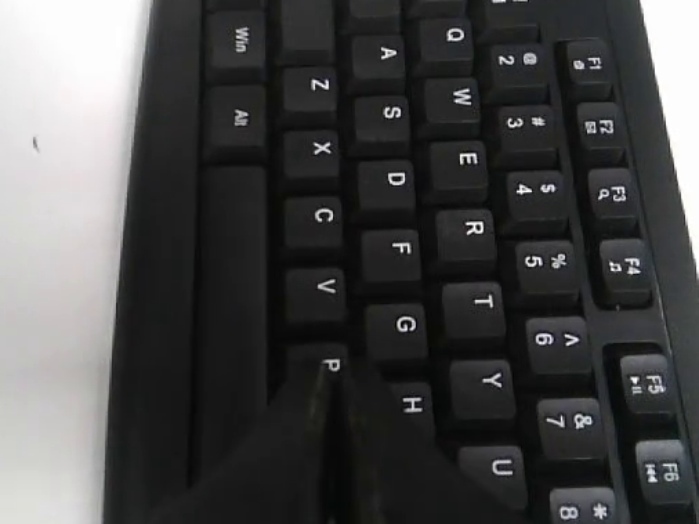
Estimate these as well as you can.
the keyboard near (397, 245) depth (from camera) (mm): 170
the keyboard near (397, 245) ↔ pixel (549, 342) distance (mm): 42
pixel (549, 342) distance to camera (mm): 163
